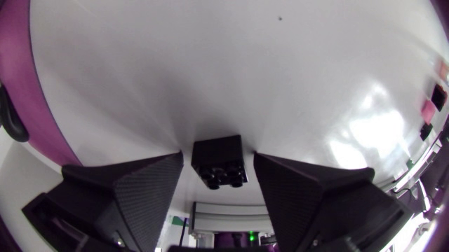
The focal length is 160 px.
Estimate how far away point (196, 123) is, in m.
0.097
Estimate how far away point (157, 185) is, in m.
0.071
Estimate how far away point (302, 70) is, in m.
0.072
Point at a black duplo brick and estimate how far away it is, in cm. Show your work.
Pixel: (219, 160)
Edges: (194, 167), (243, 160)
Span in pixels = √((243 − 194)² + (167 − 160)²) = 49 px
Real span ≈ 2.9 cm
Depth = focal length × real span ÷ span in pixels = 160 × 2.9 ÷ 49 = 9.5 cm
